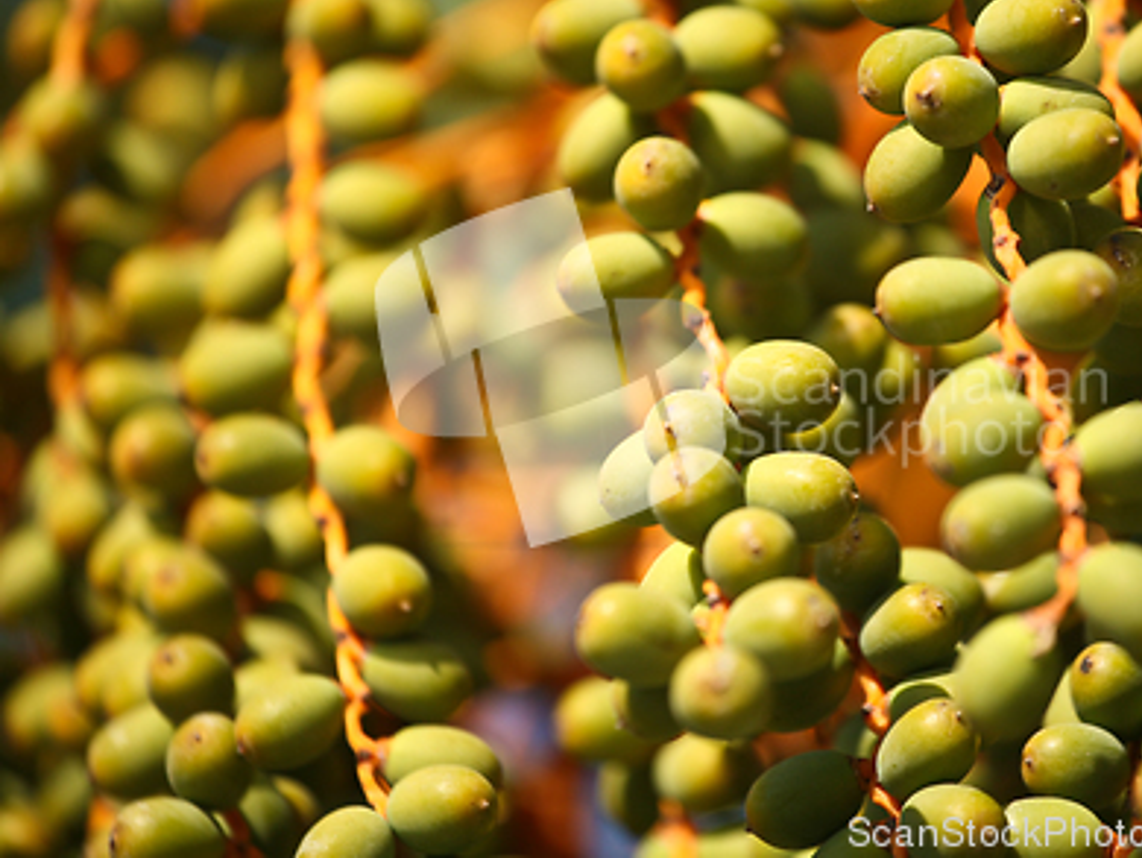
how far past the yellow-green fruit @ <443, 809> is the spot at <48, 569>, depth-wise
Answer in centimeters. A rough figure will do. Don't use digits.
eleven centimetres
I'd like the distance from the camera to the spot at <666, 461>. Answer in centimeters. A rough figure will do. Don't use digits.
thirty-four centimetres
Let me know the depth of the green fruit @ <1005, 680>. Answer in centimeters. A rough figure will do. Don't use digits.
thirty-one centimetres
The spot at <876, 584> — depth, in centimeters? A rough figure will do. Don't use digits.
thirty-six centimetres
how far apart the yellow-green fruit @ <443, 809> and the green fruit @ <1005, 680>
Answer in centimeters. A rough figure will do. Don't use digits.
eleven centimetres
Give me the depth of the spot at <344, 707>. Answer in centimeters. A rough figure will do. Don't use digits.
thirty-eight centimetres
